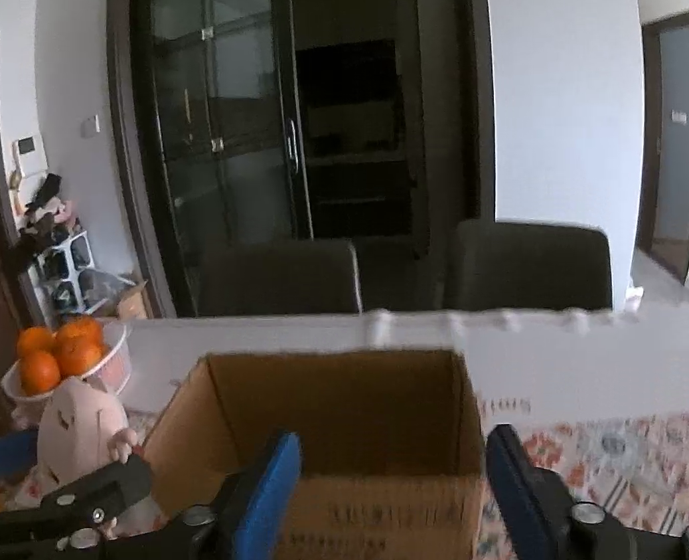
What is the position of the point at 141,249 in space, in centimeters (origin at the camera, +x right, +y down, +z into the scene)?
(-95.3, -16.4, 175.6)

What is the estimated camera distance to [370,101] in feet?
5.392

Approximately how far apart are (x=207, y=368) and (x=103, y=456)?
0.235 meters

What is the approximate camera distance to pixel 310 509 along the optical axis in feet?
0.730

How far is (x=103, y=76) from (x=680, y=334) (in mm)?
2183

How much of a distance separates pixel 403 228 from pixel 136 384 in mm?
1459

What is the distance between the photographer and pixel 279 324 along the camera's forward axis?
0.740 meters

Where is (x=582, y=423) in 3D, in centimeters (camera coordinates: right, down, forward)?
(28.1, 16.6, 40.4)

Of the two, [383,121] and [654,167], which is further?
[654,167]

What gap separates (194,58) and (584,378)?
178.5 cm

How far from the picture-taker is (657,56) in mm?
2378

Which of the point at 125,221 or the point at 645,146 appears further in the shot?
the point at 645,146

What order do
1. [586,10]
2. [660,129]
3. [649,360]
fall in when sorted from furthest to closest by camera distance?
[660,129], [586,10], [649,360]

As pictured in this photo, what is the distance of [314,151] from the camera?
5.807 ft

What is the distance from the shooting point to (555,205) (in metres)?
1.357

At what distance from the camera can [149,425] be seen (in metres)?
0.435

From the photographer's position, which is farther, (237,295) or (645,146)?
(645,146)

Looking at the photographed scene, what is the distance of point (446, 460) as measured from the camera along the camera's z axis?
0.383 m

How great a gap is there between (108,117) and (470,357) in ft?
5.948

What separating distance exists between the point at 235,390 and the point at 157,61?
5.735 ft

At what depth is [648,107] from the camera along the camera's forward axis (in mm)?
2615

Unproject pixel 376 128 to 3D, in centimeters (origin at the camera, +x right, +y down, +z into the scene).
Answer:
(12.3, -65.8, 168.9)

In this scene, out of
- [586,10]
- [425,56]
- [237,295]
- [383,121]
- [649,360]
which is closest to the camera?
[649,360]
